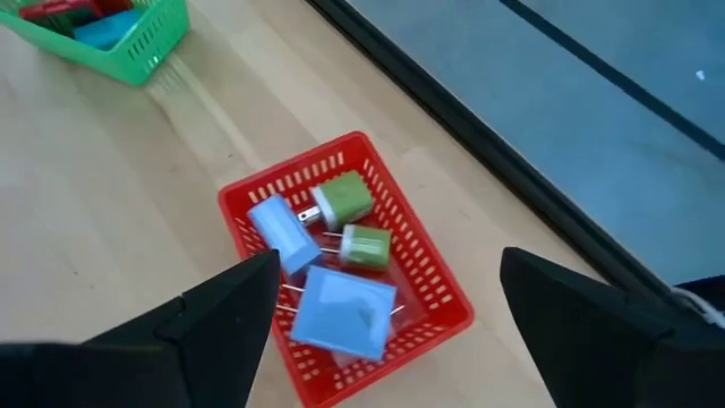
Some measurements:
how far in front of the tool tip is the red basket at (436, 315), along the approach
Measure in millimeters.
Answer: 119 millimeters from the fingertips.
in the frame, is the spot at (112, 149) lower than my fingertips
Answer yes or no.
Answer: No.
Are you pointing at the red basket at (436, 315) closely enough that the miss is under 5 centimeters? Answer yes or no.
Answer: No
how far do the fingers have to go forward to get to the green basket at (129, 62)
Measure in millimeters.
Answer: Approximately 248 millimeters.
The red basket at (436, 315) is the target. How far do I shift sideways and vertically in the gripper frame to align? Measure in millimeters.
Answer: To line the gripper up with the red basket at (436, 315) in its own frame, it should move 42 millimeters right and 110 millimeters down.
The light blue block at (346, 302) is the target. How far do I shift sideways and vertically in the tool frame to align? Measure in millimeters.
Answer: The gripper should go 20 millimeters left and 79 millimeters down.
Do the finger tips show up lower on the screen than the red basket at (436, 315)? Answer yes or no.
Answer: No.
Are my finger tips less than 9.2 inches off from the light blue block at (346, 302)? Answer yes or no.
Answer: Yes
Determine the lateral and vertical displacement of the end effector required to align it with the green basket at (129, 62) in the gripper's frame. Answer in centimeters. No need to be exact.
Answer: The alignment correction needed for the green basket at (129, 62) in the gripper frame is 22 centimeters left and 6 centimeters up.
